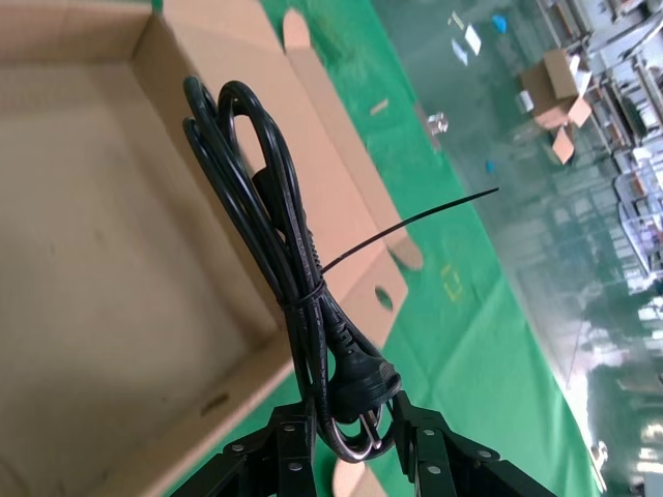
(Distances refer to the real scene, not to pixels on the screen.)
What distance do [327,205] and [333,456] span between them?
201 mm

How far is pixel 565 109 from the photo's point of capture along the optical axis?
3685 millimetres

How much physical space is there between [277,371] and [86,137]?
19.0cm

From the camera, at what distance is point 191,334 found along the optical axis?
0.867 ft

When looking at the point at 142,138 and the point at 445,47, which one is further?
the point at 445,47

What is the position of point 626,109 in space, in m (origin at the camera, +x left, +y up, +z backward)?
(-3.994, 1.938, -5.479)

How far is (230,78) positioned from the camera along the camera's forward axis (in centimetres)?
30.4

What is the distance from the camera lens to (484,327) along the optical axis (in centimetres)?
53.5

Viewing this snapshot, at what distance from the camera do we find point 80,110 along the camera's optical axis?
0.258m

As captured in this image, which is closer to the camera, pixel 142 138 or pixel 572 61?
pixel 142 138

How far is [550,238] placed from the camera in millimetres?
3505

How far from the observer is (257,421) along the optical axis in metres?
0.278

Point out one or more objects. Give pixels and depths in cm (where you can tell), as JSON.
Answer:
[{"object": "cable", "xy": [278, 233]}, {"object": "box", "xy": [93, 269], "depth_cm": 23.6}]

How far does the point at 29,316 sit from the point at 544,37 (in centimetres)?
652.2

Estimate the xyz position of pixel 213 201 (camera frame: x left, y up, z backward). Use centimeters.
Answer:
(8.9, 3.7, -30.3)

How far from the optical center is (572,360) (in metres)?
3.053

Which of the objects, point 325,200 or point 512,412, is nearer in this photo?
point 325,200

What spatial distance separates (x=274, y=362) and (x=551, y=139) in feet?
15.526
